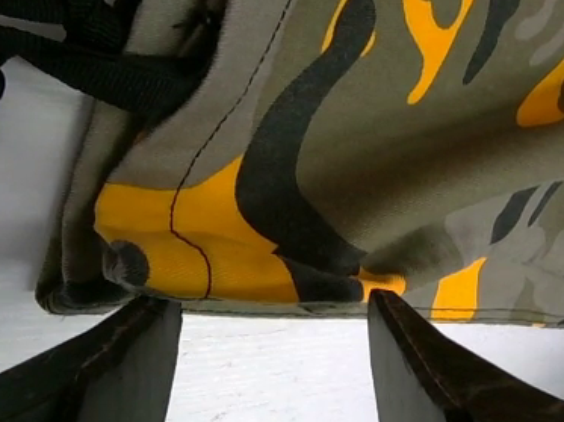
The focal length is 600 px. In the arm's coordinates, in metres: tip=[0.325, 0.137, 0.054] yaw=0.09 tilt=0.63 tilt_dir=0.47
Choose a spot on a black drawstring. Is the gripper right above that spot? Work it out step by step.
Black drawstring: pixel (46, 44)
Going straight down, the gripper lands at: (271, 302)
Error right in the image ≈ -0.033 m
Error up in the image ≈ 0.065 m
Image right, in the arm's axes = (cos(yaw), sin(yaw)) = (cos(0.09), sin(0.09)) = (0.996, 0.090)
Image up, in the arm's axes = (-sin(yaw), cos(yaw)) = (-0.090, 0.996)
Move = error right × image right + error up × image up = -0.033 × (0.996, 0.090) + 0.065 × (-0.090, 0.996) = (-0.039, 0.062) m
Target = tip + move = (0.325, 0.137) + (-0.039, 0.062) = (0.286, 0.199) m
Length of the move = √((-0.039)² + 0.062²) = 0.073 m
Lined up (within 0.02 m)? 0.073 ≥ 0.02, so no
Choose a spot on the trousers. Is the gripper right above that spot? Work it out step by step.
Trousers: pixel (425, 94)
Going straight down, the gripper lands at: (271, 302)
Error right in the image ≈ 0.075 m
Error up in the image ≈ 0.024 m
Image right, in the arm's axes = (cos(yaw), sin(yaw)) = (cos(0.09), sin(0.09)) = (0.996, 0.090)
Image up, in the arm's axes = (-sin(yaw), cos(yaw)) = (-0.090, 0.996)
Move = error right × image right + error up × image up = 0.075 × (0.996, 0.090) + 0.024 × (-0.090, 0.996) = (0.073, 0.031) m
Target = tip + move = (0.325, 0.137) + (0.073, 0.031) = (0.398, 0.168) m
Length of the move = √(0.073² + 0.031²) = 0.079 m
Lined up (within 0.02 m)? 0.079 ≥ 0.02, so no
